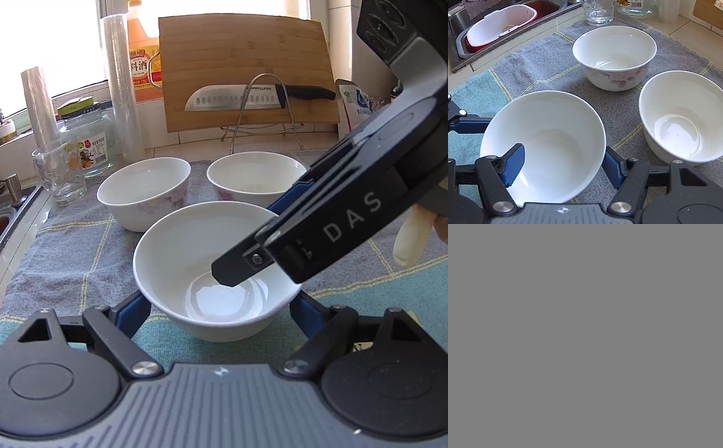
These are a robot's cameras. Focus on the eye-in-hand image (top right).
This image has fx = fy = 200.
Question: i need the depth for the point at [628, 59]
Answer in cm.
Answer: It's about 28.4 centimeters away.

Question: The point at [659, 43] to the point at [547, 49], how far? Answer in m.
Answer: ~0.207 meters

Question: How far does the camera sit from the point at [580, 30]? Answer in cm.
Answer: Approximately 37.5 centimeters.

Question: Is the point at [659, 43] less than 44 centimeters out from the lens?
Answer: Yes.

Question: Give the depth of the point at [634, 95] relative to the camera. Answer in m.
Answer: 0.255 meters from the camera.

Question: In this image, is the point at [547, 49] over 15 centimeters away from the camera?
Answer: Yes.

